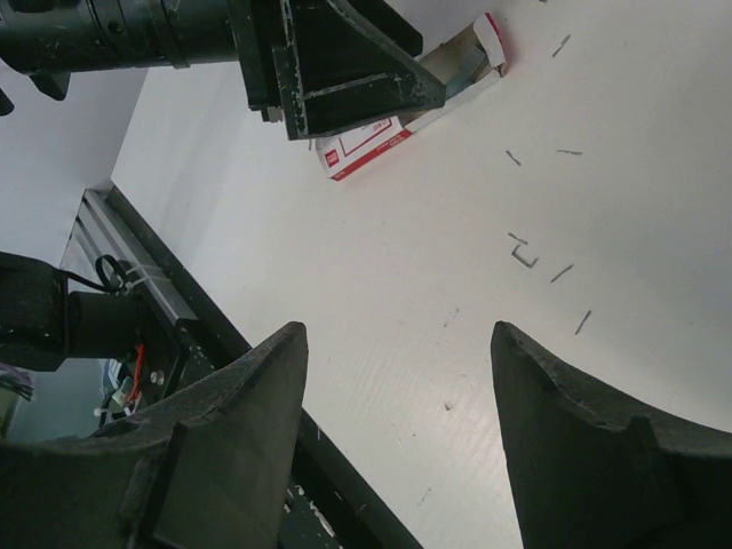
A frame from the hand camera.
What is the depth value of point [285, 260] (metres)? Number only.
0.372
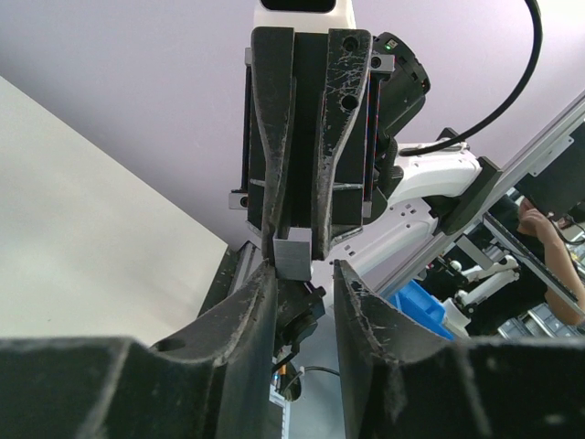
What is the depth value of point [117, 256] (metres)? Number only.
0.540
